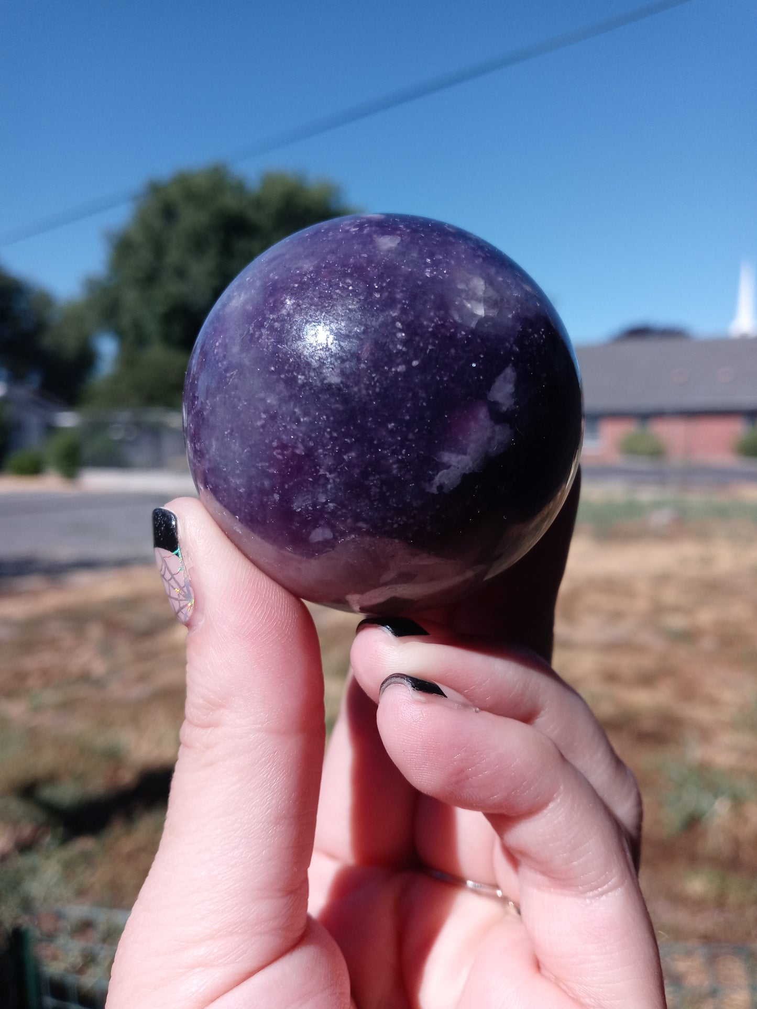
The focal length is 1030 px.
Estimate the lepidolite sphere seen at (384, 414)'s real width, not how big it looks in the image. In inches, please. Answer: 2.3
Give me the direct distance from the lepidolite sphere seen at (384, 414) to the silver ring seen at (475, 888). In inches, please. Answer: 3.6
